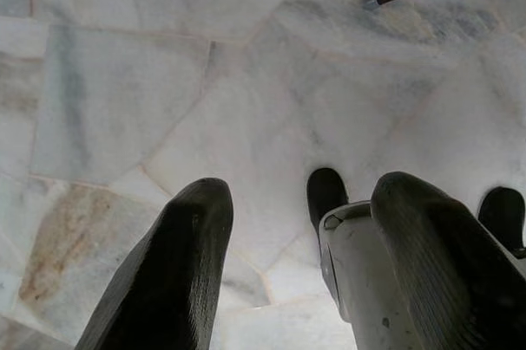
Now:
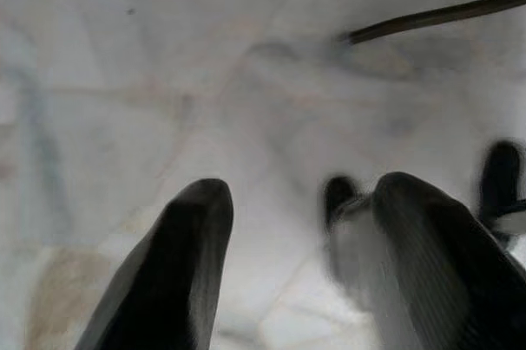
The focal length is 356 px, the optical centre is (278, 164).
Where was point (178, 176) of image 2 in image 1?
[198, 119]
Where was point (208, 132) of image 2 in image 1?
[232, 79]
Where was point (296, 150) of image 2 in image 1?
[316, 103]
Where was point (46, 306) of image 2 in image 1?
[52, 240]
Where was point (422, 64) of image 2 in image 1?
[444, 31]
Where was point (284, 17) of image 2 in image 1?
out of view
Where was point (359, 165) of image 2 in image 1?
[377, 122]
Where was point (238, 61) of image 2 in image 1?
[268, 14]
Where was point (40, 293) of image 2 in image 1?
[47, 226]
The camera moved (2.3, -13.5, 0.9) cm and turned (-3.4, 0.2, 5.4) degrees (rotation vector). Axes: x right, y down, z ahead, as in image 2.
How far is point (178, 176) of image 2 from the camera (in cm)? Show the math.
Match in image 1: (198, 119)
Lens distortion: small
Without the rotation = (198, 119) rotated by (3.4, -0.2, -5.4) degrees = (191, 105)
Disparity in y = 105 - 176 = -71 px
Pixels from centre = 105 - 164 = -59 px
Depth = (focal length · move down - pixels from centre · move ahead) / disparity = (356 · (-13.5) - (-59) · 0.9) / (-71) = (-4806 - (-53.1)) / (-71) = -4752.9 / (-71) = 66.9 cm
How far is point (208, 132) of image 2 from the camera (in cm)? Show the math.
Match in image 1: (232, 79)
Lens distortion: small
Without the rotation = (232, 79) rotated by (3.4, -0.2, -5.4) degrees = (221, 61)
Disparity in y = 61 - 132 = -71 px
Pixels from centre = 61 - 164 = -103 px
Depth = (focal length · move down - pixels from centre · move ahead) / disparity = (356 · (-13.5) - (-103) · 0.9) / (-71) = (-4806 - (-92.7)) / (-71) = -4713.3 / (-71) = 66.4 cm
